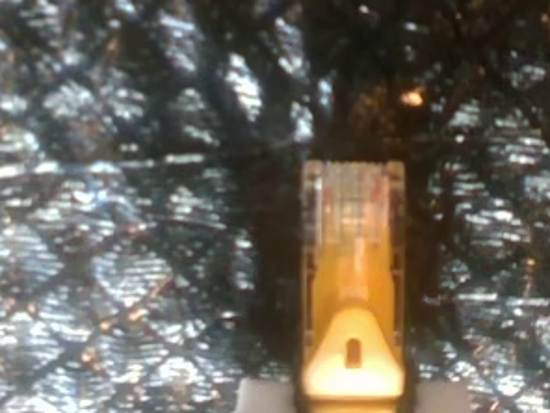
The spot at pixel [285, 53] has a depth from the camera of 12.2 centimetres.
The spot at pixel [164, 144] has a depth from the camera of 12.8 centimetres.
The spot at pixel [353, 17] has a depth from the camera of 12.0 centimetres.
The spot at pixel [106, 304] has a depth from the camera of 13.9 centimetres.
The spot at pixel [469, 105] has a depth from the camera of 12.6 centimetres.
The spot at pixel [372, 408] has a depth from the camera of 12.0 centimetres.
